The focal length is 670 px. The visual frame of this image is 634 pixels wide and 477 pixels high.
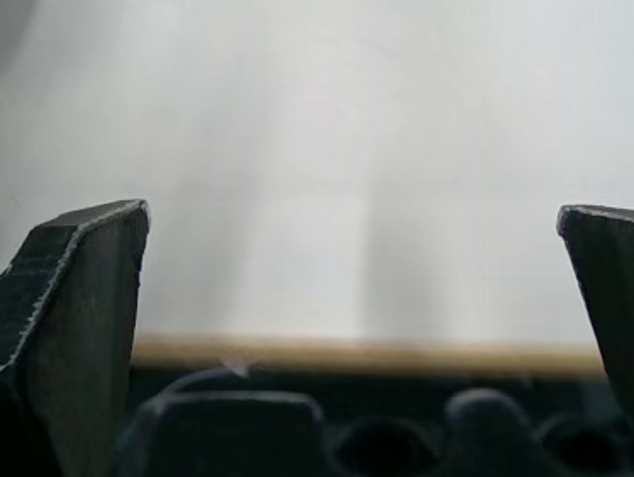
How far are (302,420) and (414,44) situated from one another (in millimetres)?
206

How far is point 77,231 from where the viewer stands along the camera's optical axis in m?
0.075

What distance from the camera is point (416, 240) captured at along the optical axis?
208 mm

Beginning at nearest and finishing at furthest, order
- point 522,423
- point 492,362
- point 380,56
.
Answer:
point 522,423 < point 492,362 < point 380,56

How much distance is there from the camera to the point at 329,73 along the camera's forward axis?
0.236m

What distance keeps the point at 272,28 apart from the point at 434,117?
7.0 cm

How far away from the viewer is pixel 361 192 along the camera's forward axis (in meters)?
0.216

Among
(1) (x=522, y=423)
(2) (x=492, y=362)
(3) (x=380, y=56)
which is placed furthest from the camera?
(3) (x=380, y=56)

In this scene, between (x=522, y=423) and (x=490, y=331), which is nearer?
(x=522, y=423)

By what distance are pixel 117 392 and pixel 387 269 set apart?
0.130 metres

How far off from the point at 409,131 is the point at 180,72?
0.280ft

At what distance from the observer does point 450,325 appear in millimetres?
195

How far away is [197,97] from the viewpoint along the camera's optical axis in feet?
0.774

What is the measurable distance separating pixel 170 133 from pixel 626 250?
6.87 inches

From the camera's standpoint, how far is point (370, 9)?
0.247 m

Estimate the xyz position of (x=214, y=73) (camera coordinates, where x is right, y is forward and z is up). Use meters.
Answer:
(-0.037, 0.239, 0.059)

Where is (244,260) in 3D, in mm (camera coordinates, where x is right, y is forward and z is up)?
(-22, 209, -7)

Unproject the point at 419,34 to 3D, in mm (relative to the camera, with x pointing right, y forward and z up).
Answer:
(37, 242, 74)

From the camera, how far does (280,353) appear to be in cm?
19.6

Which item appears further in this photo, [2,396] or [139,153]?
[139,153]

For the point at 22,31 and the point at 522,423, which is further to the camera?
the point at 22,31

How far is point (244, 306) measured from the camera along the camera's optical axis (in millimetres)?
203

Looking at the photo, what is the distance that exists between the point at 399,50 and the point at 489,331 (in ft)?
0.349
